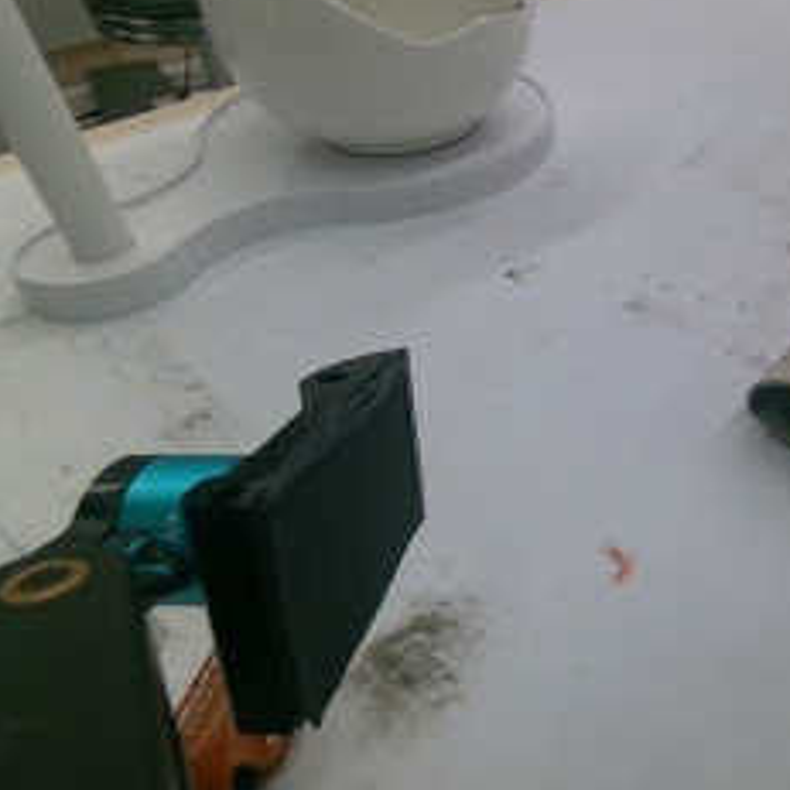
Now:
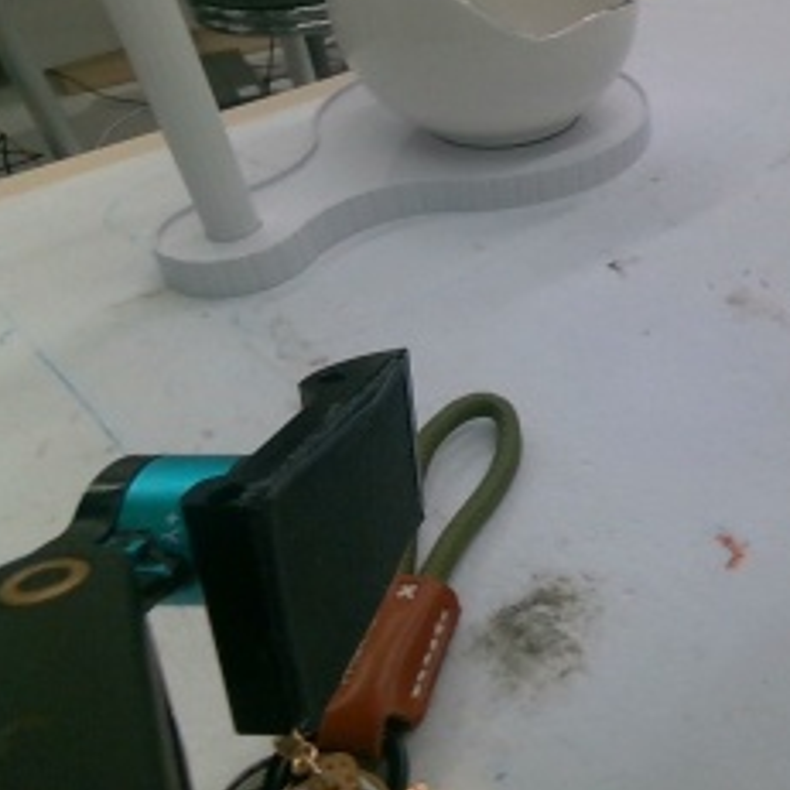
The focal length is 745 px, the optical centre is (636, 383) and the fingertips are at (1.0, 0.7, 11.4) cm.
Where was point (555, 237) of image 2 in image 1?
[453, 247]
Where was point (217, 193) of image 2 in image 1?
[80, 211]
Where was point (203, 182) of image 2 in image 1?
[64, 201]
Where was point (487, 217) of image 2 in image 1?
[382, 227]
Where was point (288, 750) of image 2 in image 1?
out of view
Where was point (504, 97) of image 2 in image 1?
[395, 104]
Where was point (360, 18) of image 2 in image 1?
[236, 25]
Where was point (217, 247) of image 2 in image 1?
[83, 269]
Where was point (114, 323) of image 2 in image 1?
out of view
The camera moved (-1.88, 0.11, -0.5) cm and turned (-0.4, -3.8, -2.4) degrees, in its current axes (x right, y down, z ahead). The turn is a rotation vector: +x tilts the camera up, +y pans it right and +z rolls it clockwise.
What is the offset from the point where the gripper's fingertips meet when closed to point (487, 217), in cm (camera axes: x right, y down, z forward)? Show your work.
In image 1: (382, 227)
Lens distortion: small
Without the rotation = (382, 227) rotated by (0.4, 3.8, 2.4) degrees = (442, 215)
Disparity in x = 442 − 487 = -45 px
Pixels from centre = 442 − 636 = -194 px
Depth = (focal length × move right − pixels from centre × move ahead) / disparity = (745 × (-1.88) − (-194) × (-0.5)) / (-45) = (-1400.6 − 97) / (-45) = -1497.6 / (-45) = 33.3 cm
Right of the camera = (x − centre x) × depth / focal length = (487 − 636) × 33.3 / 745 = -6.7 cm
Down from the camera = (y − centre y) × depth / focal length = (217 − 383) × 33.3 / 745 = -7.4 cm
Offset = (right, down, depth) − fingertips = (-6.7, -7.4, 33.3) − (1.0, 0.7, 11.4) = (-7.7, -8.1, 21.9) cm
Between the fingers? no
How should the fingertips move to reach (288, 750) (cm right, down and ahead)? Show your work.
In image 1: out of view, so can't triangulate
Depth ≈ 15.0 cm
Right of the camera = (x − centre x) × depth / focal length = (288 − 636) × 15.0 / 745 = -7.0 cm
Down from the camera = (y − centre y) × depth / focal length = (750 − 383) × 15.0 / 745 = 7.4 cm
Offset = (right, down, depth) − fingertips = (-7.0, 7.4, 15.0) − (1.0, 0.7, 11.4) = (-8.0, 6.7, 3.6) cm
Between the fingers? no
